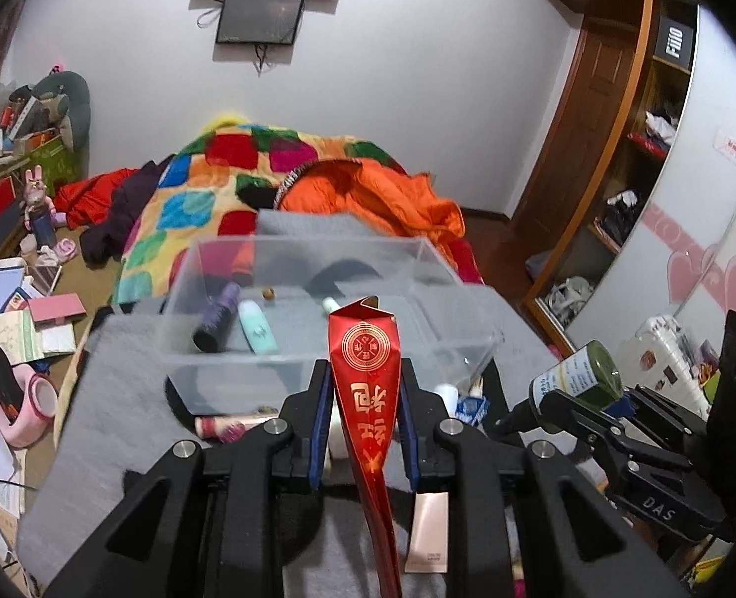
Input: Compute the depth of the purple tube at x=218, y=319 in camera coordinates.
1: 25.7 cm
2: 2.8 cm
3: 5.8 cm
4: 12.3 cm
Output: 1
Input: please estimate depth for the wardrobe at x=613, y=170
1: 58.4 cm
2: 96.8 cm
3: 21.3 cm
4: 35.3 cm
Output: 2
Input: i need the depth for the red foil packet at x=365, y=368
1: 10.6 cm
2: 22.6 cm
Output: 1
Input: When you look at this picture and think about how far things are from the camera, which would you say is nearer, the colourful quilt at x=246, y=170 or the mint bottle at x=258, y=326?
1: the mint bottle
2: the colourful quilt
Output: 1
